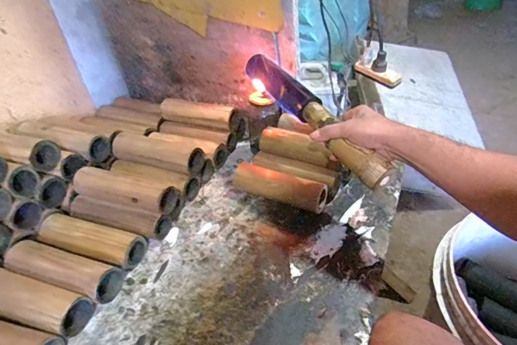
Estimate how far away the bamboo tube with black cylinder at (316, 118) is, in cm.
59.6
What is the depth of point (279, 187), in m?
0.671
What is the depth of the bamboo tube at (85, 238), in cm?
61.8
